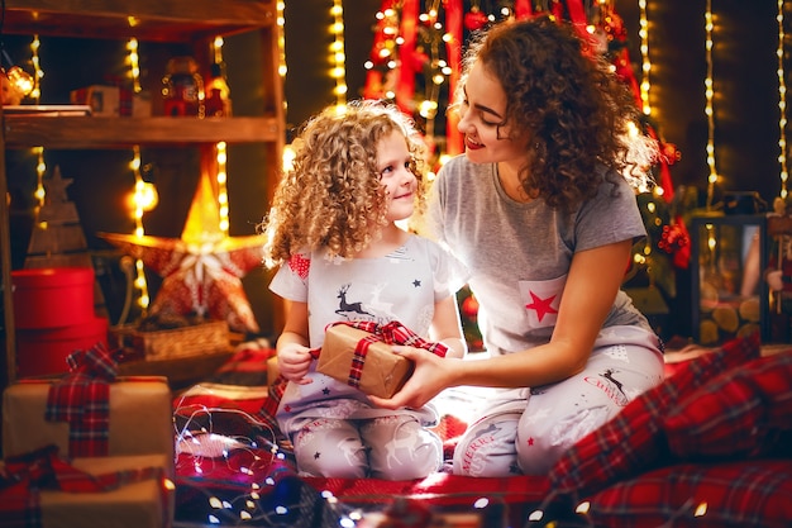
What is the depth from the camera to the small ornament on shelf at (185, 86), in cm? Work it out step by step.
Opposite edges: (182, 56), (182, 116)
Actual span across the view ≈ 21.1 cm
Span in pixels = 116 - 56 = 60 px
Focal length ≈ 960 px
Depth = focal length * actual span / span in pixels = 960 * 21.1 / 60 = 337.6 cm
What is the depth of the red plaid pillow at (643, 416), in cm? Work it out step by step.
Opposite edges: (547, 499), (758, 338)
Actual span across the view ≈ 43.7 cm
Span in pixels = sqrt((758 - 547)^2 + (499 - 338)^2) = 265 px
Depth = focal length * actual span / span in pixels = 960 * 43.7 / 265 = 158.3 cm
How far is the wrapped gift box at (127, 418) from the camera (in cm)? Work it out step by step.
Opposite edges: (3, 418), (171, 418)
Actual span across the view ≈ 28.7 cm
Span in pixels = 171 - 3 = 168 px
Depth = focal length * actual span / span in pixels = 960 * 28.7 / 168 = 164.0 cm
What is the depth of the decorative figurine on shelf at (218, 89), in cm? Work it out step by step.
Opposite edges: (216, 62), (218, 116)
Actual span across the view ≈ 19.7 cm
Span in pixels = sqrt((218 - 216)^2 + (116 - 62)^2) = 54 px
Depth = focal length * actual span / span in pixels = 960 * 19.7 / 54 = 350.2 cm
